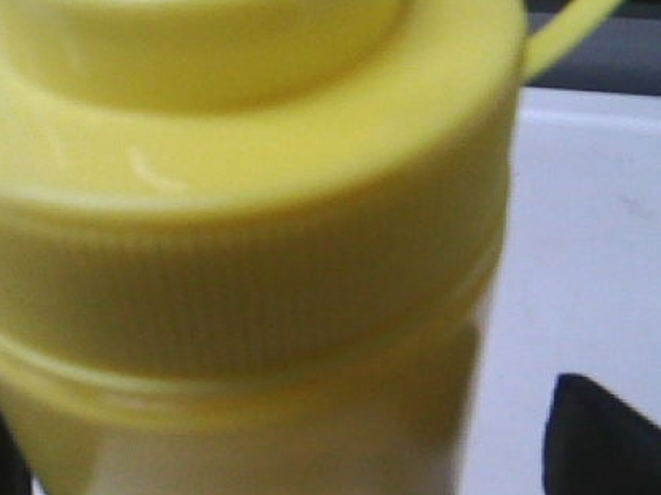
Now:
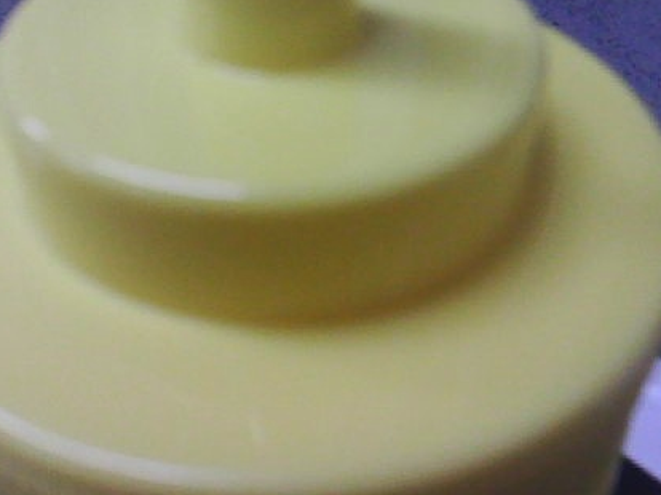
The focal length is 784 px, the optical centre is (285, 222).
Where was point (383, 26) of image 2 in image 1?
moved
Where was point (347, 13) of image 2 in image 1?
moved
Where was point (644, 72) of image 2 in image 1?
out of view
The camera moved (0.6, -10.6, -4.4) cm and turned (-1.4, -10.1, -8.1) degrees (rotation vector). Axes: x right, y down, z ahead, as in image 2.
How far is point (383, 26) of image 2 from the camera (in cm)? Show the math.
Match in image 1: it moved, so can't triangulate
Depth ≈ 6.8 cm
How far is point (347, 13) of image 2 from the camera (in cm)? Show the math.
Match in image 1: it moved, so can't triangulate
Depth ≈ 6.4 cm
